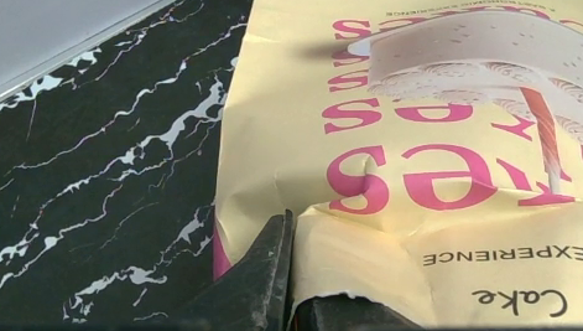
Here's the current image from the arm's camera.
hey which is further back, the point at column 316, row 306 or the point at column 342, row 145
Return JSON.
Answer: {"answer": "point at column 342, row 145"}
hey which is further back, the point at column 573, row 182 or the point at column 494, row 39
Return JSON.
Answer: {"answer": "point at column 494, row 39"}
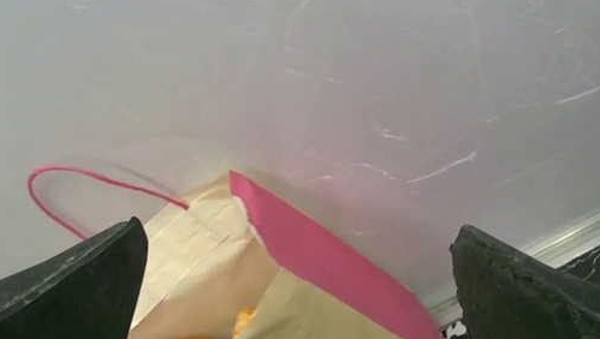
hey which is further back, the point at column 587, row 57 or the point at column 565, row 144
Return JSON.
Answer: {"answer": "point at column 565, row 144"}
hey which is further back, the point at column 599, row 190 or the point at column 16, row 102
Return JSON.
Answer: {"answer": "point at column 599, row 190"}
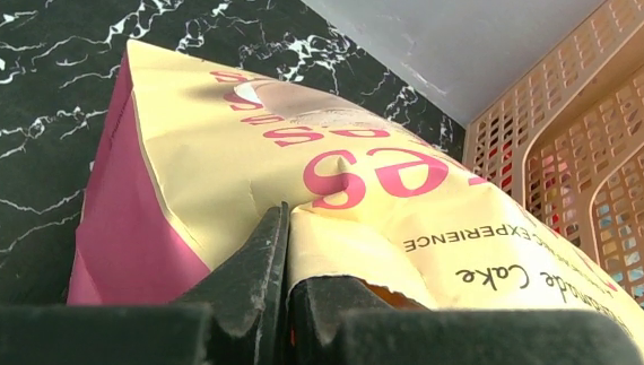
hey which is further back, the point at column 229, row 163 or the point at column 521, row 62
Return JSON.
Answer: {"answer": "point at column 521, row 62"}
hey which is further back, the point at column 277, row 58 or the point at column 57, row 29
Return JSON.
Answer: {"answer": "point at column 277, row 58"}
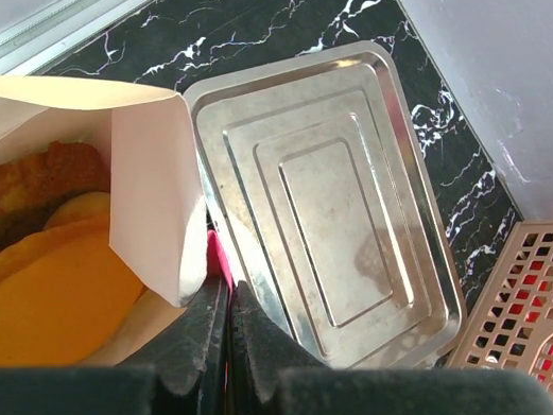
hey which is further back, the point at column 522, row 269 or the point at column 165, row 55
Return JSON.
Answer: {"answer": "point at column 522, row 269"}
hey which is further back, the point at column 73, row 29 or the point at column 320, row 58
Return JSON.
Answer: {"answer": "point at column 320, row 58"}
